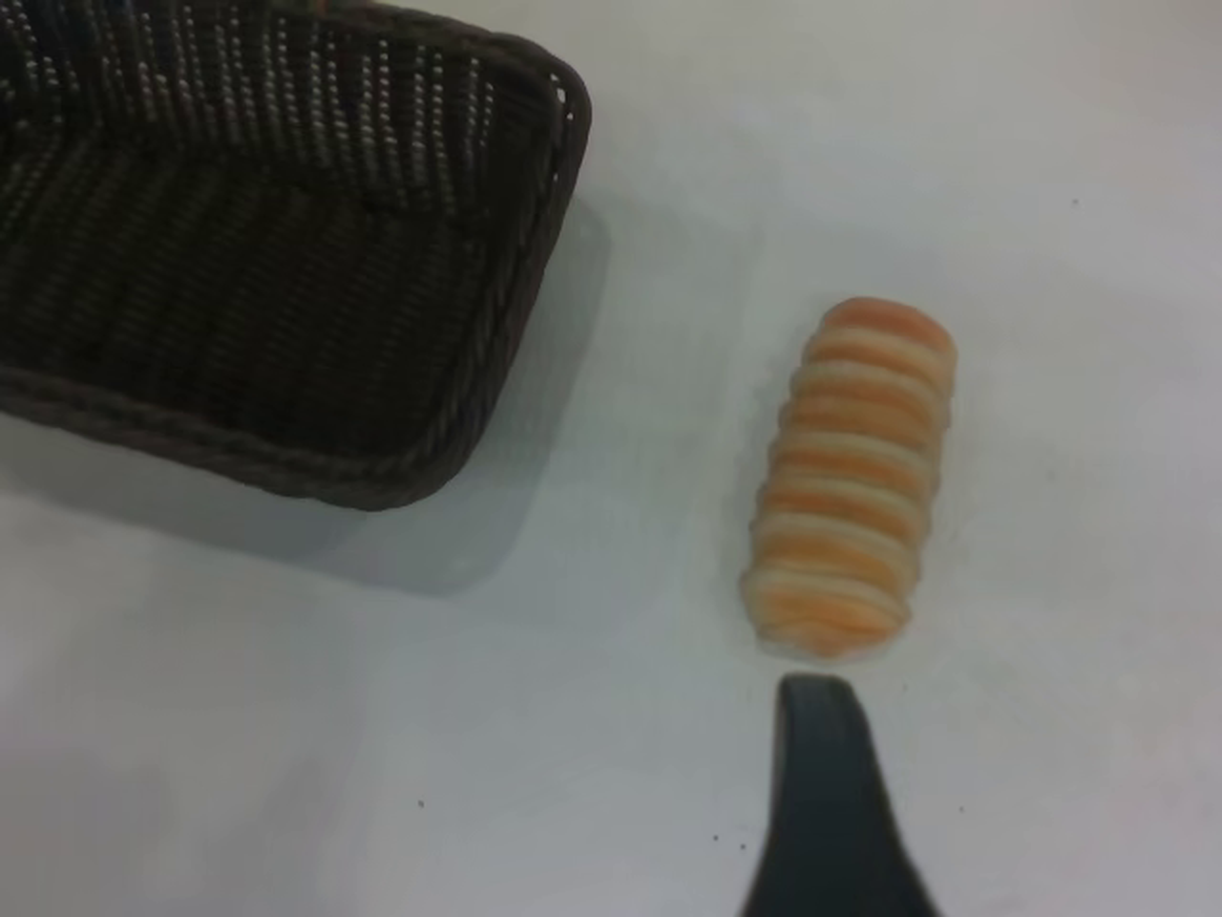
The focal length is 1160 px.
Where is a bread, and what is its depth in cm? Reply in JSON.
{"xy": [856, 478], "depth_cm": 42.6}
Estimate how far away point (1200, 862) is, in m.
0.402
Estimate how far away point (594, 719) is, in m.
0.432
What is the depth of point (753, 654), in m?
0.440
